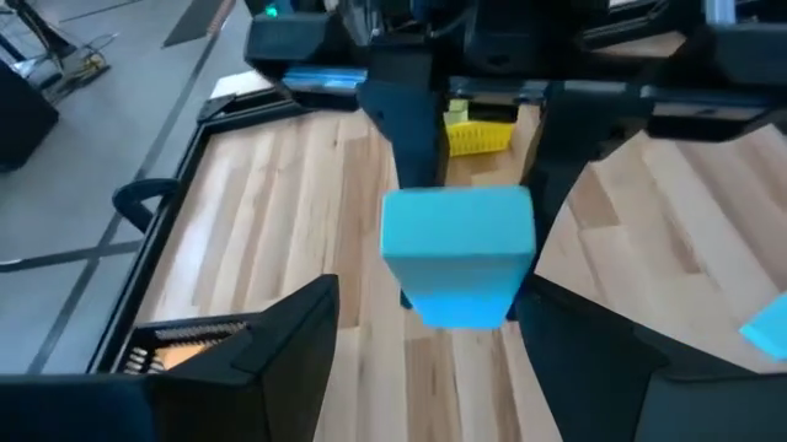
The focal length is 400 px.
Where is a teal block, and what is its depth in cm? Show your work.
Location: (458, 238)
Opposite edges: (385, 260), (533, 256)
Span in the image = sqrt((533 - 385)^2 + (260 - 256)^2) = 148 px
Physical span: about 2.9 cm
Distance from the camera = focal length * physical span / span in the image = 400 * 2.9 / 148 = 7.8 cm
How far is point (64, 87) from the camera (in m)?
3.56
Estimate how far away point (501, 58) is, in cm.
13.2
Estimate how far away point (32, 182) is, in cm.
268.1
